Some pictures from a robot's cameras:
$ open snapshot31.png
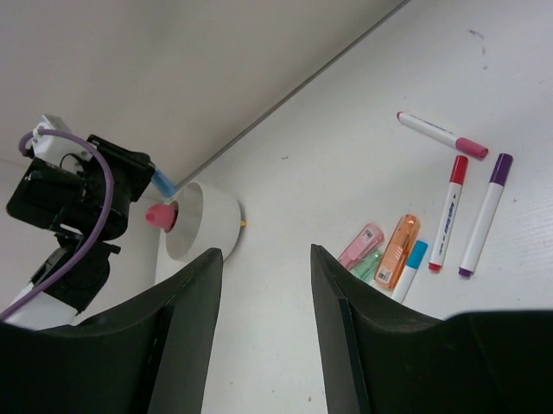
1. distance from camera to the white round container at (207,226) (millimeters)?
approx. 574 millimeters
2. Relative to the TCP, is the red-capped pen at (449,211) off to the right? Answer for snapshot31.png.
yes
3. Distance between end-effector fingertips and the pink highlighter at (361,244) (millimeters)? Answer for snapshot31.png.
approx. 287 millimeters
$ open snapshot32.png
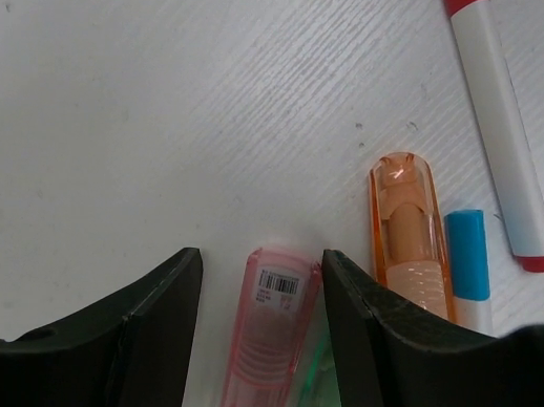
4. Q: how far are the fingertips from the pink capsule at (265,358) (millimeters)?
approx. 37 millimeters
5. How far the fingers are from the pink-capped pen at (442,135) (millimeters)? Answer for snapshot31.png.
approx. 310 millimeters
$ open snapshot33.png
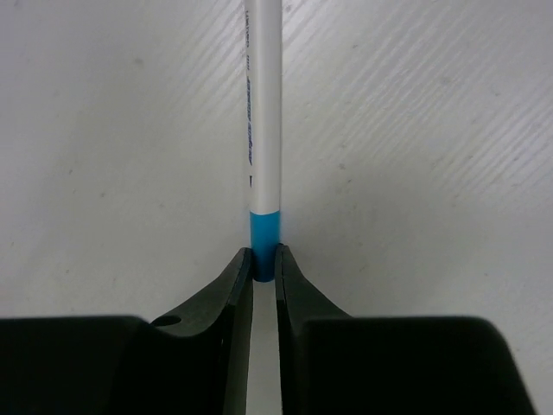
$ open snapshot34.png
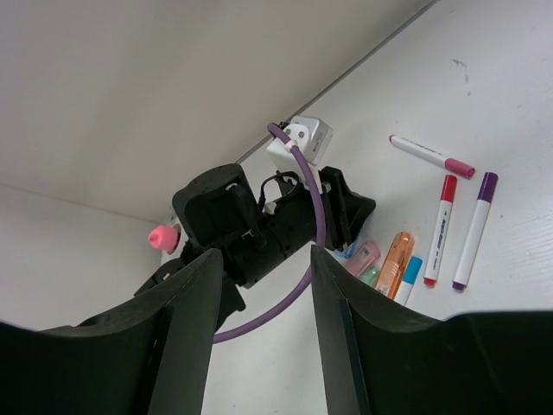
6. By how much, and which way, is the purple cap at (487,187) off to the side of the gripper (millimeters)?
right 216 millimeters
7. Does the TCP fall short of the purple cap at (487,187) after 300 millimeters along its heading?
no
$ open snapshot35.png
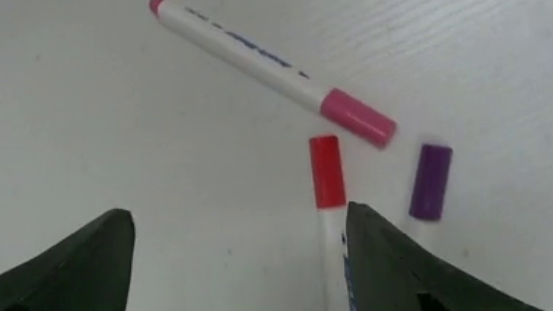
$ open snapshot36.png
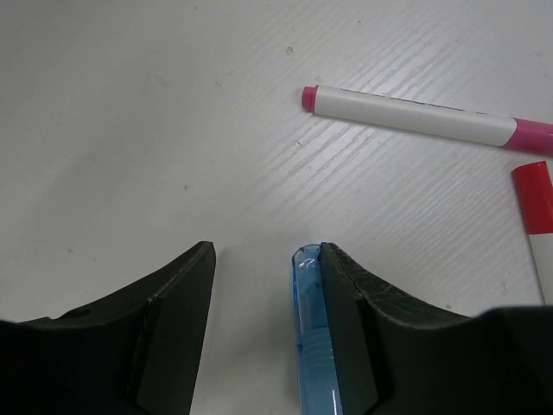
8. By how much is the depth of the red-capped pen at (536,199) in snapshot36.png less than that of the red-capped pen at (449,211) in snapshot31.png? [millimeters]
206 millimeters
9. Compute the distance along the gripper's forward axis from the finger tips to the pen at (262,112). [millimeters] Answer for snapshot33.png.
approx. 37 millimeters
